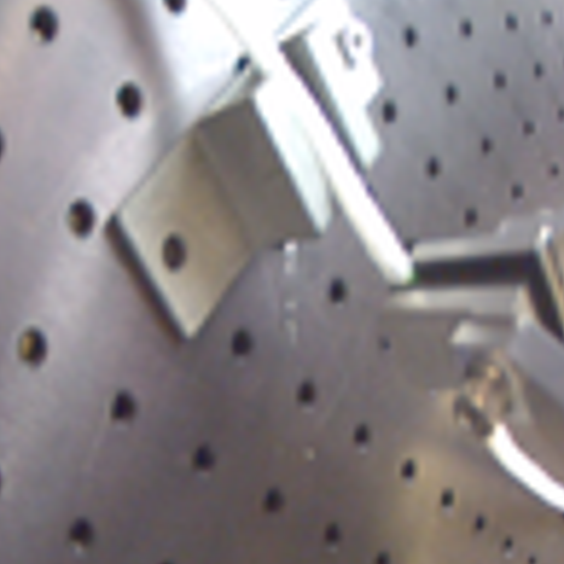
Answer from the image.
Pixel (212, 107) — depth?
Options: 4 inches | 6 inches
6 inches
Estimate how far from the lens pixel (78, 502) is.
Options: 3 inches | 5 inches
5 inches
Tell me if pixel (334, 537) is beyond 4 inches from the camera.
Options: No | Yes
Yes
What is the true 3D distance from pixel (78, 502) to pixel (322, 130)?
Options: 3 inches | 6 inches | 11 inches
3 inches
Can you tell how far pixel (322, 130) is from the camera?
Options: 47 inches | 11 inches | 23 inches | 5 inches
5 inches
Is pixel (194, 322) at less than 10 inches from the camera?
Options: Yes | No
Yes
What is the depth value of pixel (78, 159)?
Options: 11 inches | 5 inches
5 inches
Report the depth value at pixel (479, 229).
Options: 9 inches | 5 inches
9 inches
